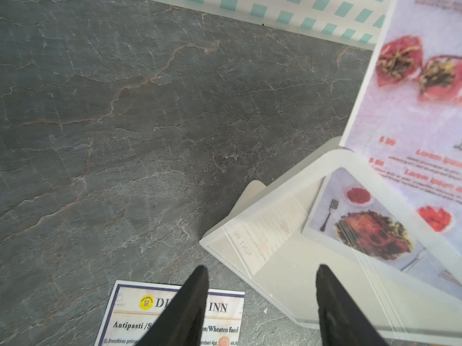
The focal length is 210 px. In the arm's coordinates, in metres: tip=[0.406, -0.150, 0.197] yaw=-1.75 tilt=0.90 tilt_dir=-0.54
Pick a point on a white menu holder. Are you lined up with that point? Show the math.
White menu holder: pixel (275, 258)
Going straight down, the gripper lands at: (198, 255)
Offset right in the picture ≈ 0.056 m
Offset up in the picture ≈ 0.000 m
Picture right, in the arm's axes = (cos(yaw), sin(yaw)) = (cos(-1.75), sin(-1.75)) = (-0.178, -0.984)
Picture up, in the arm's axes = (-sin(yaw), cos(yaw)) = (0.984, -0.178)
Move = offset right · picture right + offset up · picture up = 0.056 · (-0.178, -0.984) + 0.000 · (0.984, -0.178) = (-0.010, -0.055) m
Goal = tip + move = (0.406, -0.150) + (-0.010, -0.055) = (0.396, -0.205) m
Length of the move = √((-0.010)² + (-0.055)²) = 0.056 m
Lined up (within 0.02 m)? 0.056 ≥ 0.02, so no
